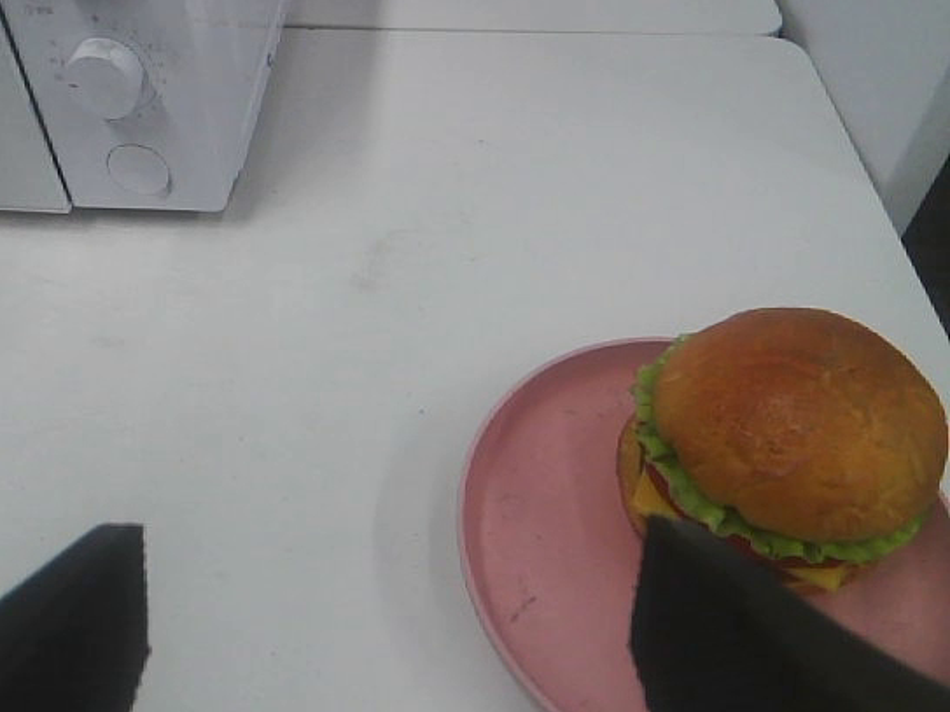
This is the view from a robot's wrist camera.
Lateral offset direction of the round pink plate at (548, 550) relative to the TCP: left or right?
right
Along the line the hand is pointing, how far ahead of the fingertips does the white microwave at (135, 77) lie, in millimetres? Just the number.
366
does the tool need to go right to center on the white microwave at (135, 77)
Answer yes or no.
no
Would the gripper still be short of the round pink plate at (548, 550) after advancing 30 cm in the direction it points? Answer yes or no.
no
